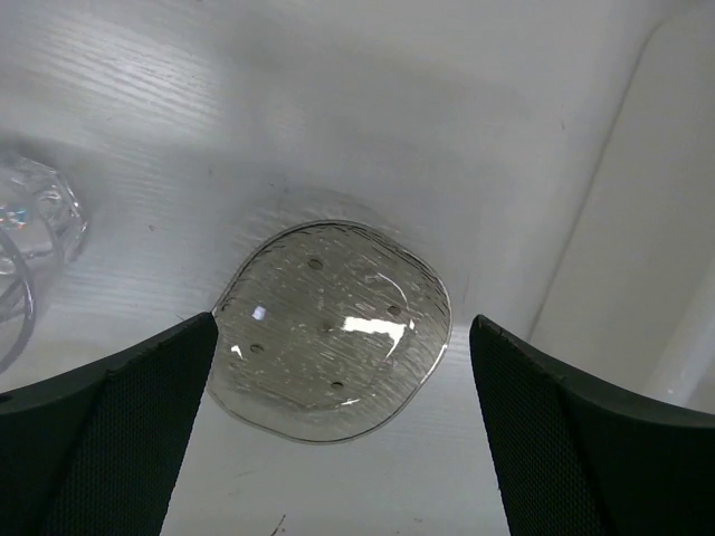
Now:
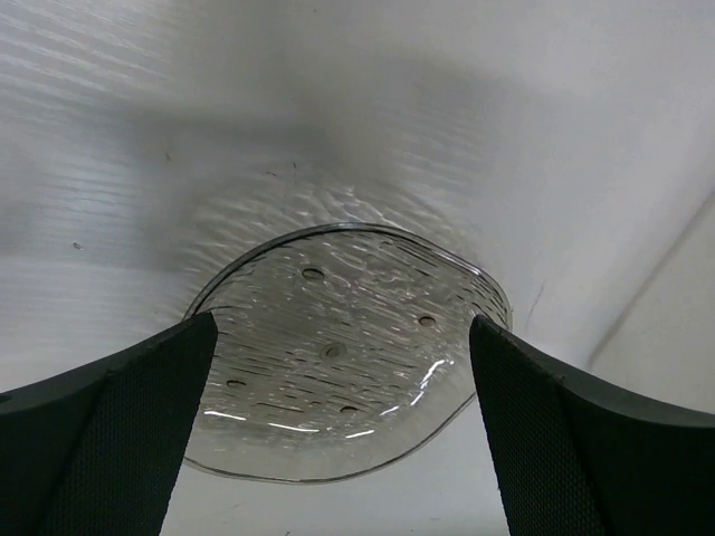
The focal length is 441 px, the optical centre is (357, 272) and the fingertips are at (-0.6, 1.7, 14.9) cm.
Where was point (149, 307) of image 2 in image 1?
[203, 279]
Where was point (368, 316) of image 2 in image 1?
[352, 302]
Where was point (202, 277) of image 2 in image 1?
[239, 257]
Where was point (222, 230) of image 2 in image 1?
[253, 223]
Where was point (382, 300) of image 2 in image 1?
[362, 289]
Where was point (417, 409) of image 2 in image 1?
[388, 384]
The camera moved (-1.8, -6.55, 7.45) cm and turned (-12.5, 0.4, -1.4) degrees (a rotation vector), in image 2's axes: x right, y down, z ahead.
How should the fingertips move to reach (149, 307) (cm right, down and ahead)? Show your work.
Same point in image 1: (203, 279)
Lens distortion: small
Without the rotation = (203, 279) rotated by (12.5, -0.4, 1.4) degrees = (197, 178)
Disparity in y = 178 - 307 = -129 px
Pixels from centre = 178 - 272 = -94 px
Depth = (focal length * move down - pixels from centre * move ahead) / disparity = (441 * (-6.55) - (-94) * 7.45) / (-129) = (-2888.55 - (-700.3)) / (-129) = -2188.25 / (-129) = 17.0 cm
Right of the camera = (x - centre x) * depth / focal length = (149 - 357) * 17.0 / 441 = -8.0 cm
Down from the camera = (y - centre y) * depth / focal length = (307 - 272) * 17.0 / 441 = 1.3 cm
From the fingertips = (right, down, depth) - fingertips = (-8.0, 1.3, 17.0) - (-0.6, 1.7, 14.9) = (-7.4, -0.4, 2.1) cm
Would closing now pinch that exact spot? no
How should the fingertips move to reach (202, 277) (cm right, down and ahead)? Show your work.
Same point in image 1: (239, 257)
Lens distortion: small
Without the rotation = (239, 257) rotated by (12.5, -0.4, 1.4) degrees = (233, 155)
Disparity in y = 155 - 277 = -122 px
Pixels from centre = 155 - 272 = -117 px
Depth = (focal length * move down - pixels from centre * move ahead) / disparity = (441 * (-6.55) - (-117) * 7.45) / (-122) = (-2888.55 - (-871.65)) / (-122) = -2016.9 / (-122) = 16.5 cm
Right of the camera = (x - centre x) * depth / focal length = (202 - 357) * 16.5 / 441 = -5.8 cm
Down from the camera = (y - centre y) * depth / focal length = (277 - 272) * 16.5 / 441 = 0.2 cm
From the fingertips = (right, down, depth) - fingertips = (-5.8, 0.2, 16.5) - (-0.6, 1.7, 14.9) = (-5.2, -1.5, 1.6) cm
Would closing now pinch that exact spot? no
